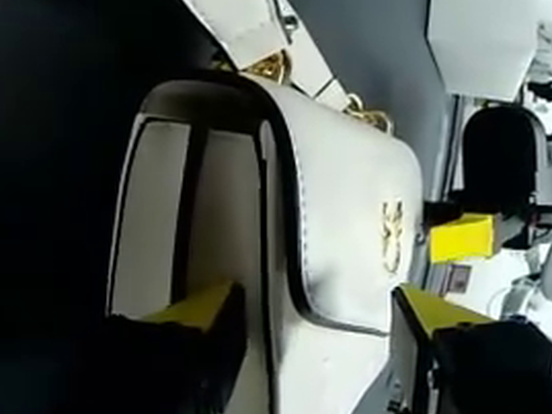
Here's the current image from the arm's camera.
Prompt: Find the depth of the bag near 278,244. No need to be exact.
Response: 0.11 metres

Prompt: When you look at this picture and think about how far things are from the camera, which would you say is nearer, the spot at pixel 501,93 or the spot at pixel 138,218?
Response: The spot at pixel 138,218

Prompt: From where this photo was taken, how far away is the spot at pixel 5,388? No need to be exact.
Response: 0.10 metres

Prompt: Check if the spot at pixel 163,205 is closer to camera than the spot at pixel 372,402. Yes or no?
Response: Yes

